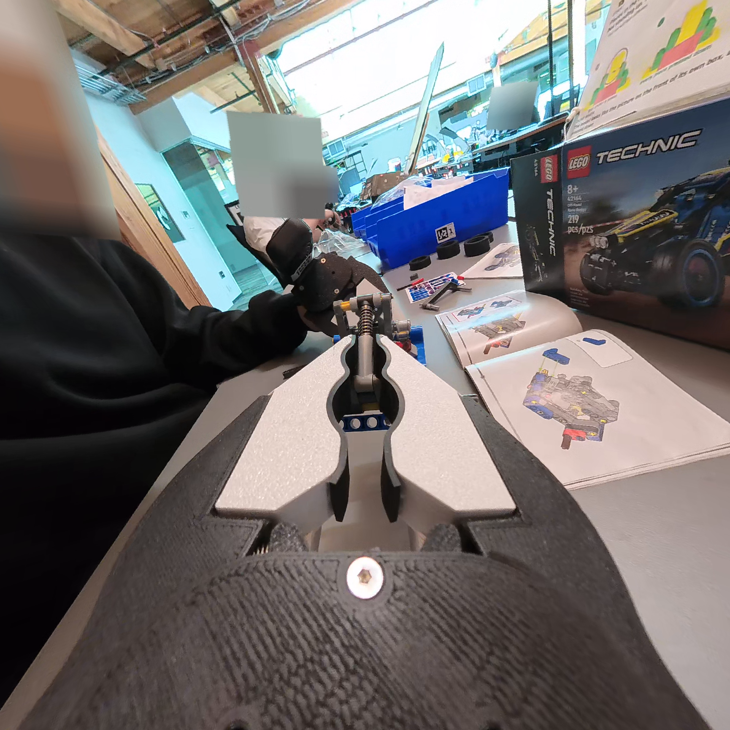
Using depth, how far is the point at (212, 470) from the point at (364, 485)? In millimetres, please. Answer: Looks like 156 mm.
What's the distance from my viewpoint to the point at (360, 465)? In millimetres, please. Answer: Roughly 229 mm.
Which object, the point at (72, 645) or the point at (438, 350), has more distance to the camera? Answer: The point at (438, 350) is deeper.
